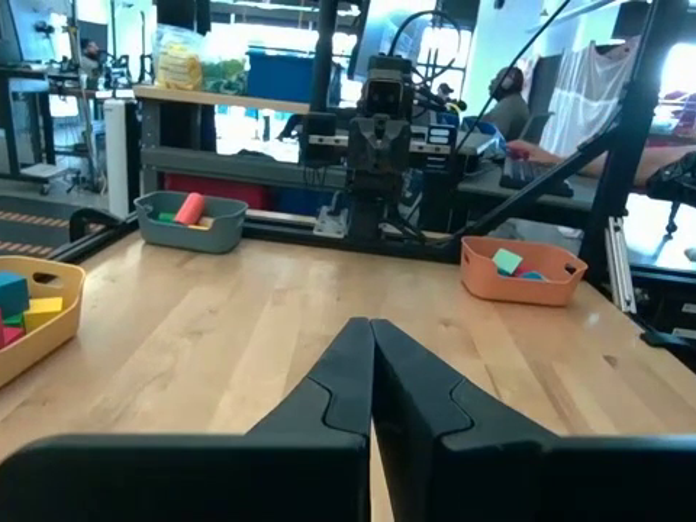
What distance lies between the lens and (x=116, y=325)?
453mm

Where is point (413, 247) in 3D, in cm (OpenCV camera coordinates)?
(10.4, -2.2, 75.5)

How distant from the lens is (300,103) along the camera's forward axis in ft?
7.189

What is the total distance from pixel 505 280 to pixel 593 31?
437.1 cm

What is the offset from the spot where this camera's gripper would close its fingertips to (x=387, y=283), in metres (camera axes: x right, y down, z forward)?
(0.049, 0.011, 0.536)

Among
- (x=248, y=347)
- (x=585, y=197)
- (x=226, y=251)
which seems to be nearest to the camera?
(x=248, y=347)

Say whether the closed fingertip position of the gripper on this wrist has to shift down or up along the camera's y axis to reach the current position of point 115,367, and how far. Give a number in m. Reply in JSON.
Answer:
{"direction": "down", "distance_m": 0.071}

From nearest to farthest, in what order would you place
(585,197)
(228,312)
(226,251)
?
(228,312)
(226,251)
(585,197)

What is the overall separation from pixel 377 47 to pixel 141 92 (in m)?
1.582

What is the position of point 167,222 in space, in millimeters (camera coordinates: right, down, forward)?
(-259, -55, 661)

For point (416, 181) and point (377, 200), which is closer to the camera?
point (377, 200)

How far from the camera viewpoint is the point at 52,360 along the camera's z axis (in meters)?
0.386

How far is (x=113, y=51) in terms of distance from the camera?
3.813 m

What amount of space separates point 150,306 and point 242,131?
2.355 metres

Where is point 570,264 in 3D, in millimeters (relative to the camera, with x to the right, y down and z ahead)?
(315, 5, 681)

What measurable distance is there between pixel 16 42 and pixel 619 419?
15.100ft

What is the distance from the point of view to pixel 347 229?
0.764 metres

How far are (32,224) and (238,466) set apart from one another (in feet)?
12.465

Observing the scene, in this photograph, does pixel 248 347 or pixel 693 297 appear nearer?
pixel 248 347

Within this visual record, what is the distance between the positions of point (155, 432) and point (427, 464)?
1.031 ft

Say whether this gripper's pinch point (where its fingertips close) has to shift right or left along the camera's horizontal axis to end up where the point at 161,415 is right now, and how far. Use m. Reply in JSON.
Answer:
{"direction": "left", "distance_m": 0.144}

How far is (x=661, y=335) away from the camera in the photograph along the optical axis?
58.2 cm

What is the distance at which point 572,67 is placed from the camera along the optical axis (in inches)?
159.46

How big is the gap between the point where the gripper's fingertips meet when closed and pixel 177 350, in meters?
0.363

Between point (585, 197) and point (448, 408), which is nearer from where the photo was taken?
point (448, 408)

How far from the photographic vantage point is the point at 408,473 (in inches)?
2.90

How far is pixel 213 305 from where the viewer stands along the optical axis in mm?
520
